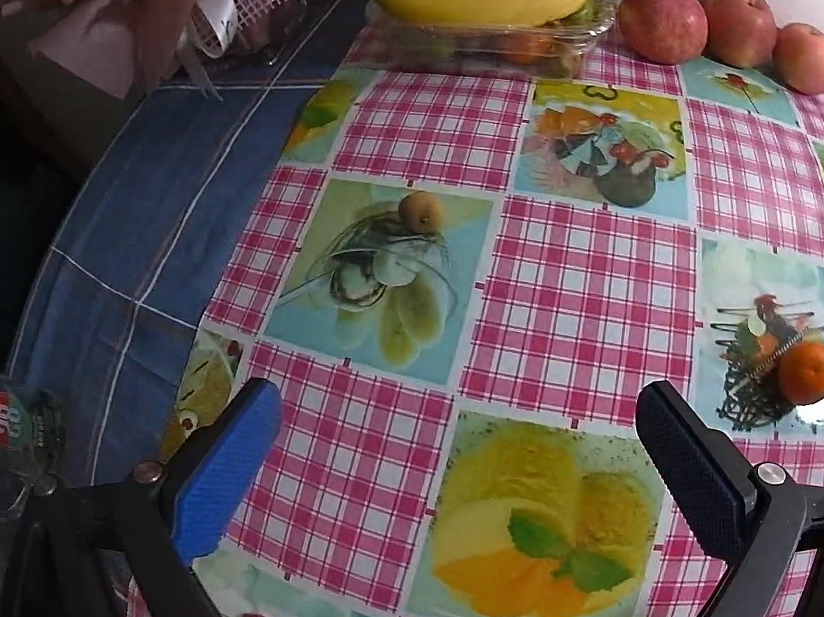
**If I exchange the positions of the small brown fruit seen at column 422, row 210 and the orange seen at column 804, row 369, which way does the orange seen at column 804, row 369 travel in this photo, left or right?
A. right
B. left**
B. left

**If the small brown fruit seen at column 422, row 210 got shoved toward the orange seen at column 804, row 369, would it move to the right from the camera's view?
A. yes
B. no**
A. yes

